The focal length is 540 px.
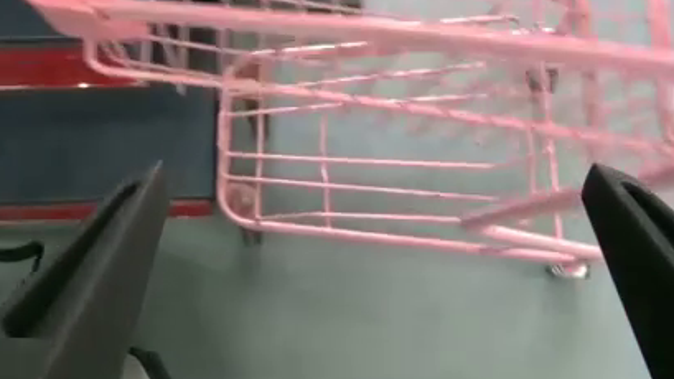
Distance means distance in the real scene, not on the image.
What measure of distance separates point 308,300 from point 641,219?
0.858 m

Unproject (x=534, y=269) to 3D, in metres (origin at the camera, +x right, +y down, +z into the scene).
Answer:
(0.349, 0.143, 0.967)

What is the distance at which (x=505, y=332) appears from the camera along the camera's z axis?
0.944 m

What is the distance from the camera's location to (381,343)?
3.038 feet

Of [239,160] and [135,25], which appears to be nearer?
[135,25]

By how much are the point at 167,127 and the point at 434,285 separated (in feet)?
1.698

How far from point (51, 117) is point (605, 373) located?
1.008m

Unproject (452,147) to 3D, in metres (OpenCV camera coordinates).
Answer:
(0.209, -0.076, 1.001)

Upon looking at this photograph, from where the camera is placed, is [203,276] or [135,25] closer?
[135,25]

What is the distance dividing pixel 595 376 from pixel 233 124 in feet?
2.498

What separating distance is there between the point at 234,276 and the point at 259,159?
20.5 centimetres

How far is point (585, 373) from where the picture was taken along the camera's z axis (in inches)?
37.06

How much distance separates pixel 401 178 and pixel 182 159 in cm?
37.7

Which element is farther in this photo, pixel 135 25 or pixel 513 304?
pixel 513 304

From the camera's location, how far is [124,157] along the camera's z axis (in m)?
0.829

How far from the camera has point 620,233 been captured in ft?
0.331

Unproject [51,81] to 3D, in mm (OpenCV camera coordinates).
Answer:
(-251, -95, 475)

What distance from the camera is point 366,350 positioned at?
92.3 centimetres

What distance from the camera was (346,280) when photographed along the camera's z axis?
93.7 centimetres

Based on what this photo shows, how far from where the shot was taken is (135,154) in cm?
83.0

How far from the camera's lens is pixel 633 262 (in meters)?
0.099
